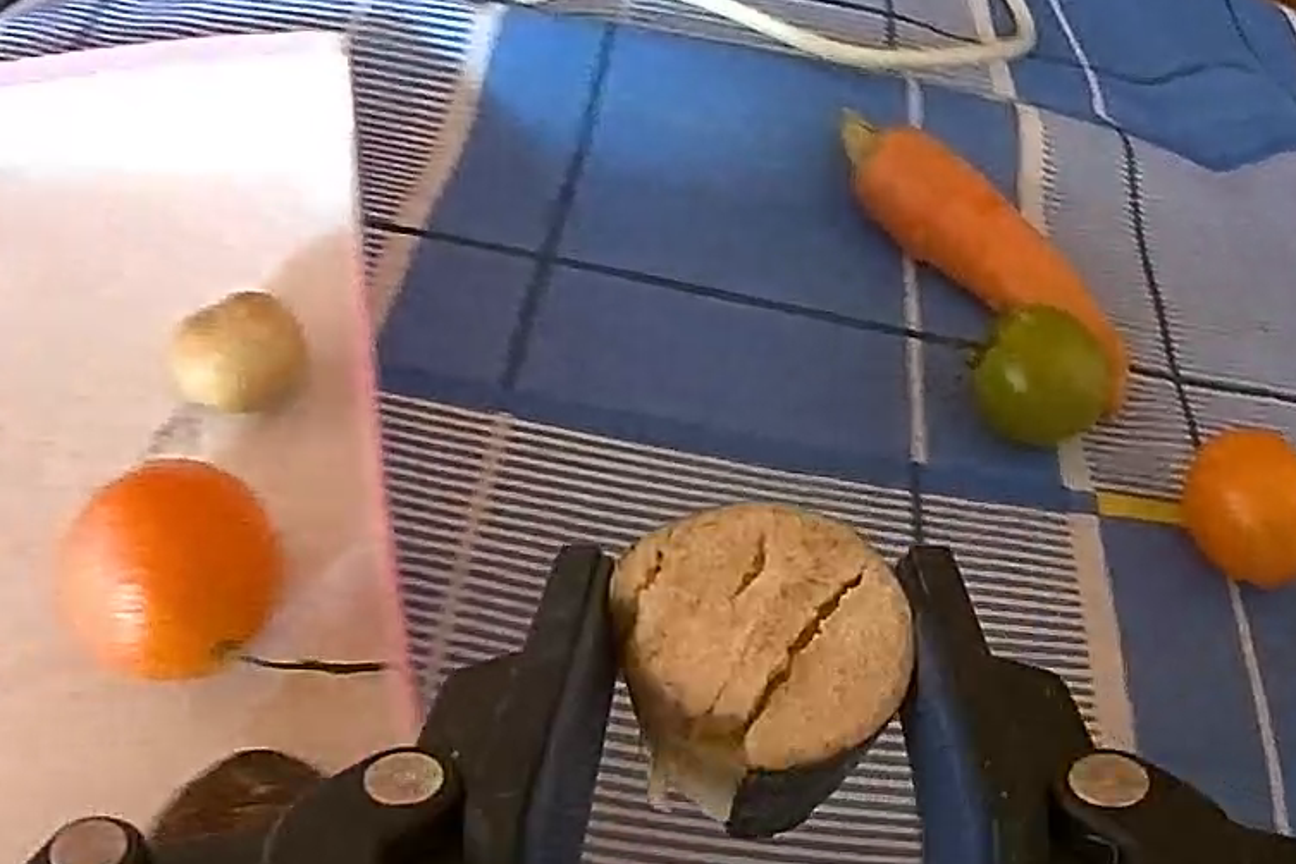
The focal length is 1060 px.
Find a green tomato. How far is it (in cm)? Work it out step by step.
Location: (1038, 374)
Opposite edges: (989, 429), (1089, 330)
Size in pixels = sqrt((1089 - 989)^2 + (429 - 330)^2) = 141 px
Actual size: about 3.4 cm
Distance = focal length * actual size / size in pixels = 1060 * 3.4 / 141 = 25.6 cm
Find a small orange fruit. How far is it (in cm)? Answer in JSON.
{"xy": [1252, 508], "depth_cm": 21.8}
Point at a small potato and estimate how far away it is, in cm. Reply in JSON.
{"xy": [238, 350], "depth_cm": 19.8}
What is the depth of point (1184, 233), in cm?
32.3
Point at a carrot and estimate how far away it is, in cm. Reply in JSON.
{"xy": [983, 240], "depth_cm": 27.4}
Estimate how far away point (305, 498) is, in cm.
19.8
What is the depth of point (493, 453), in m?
0.221
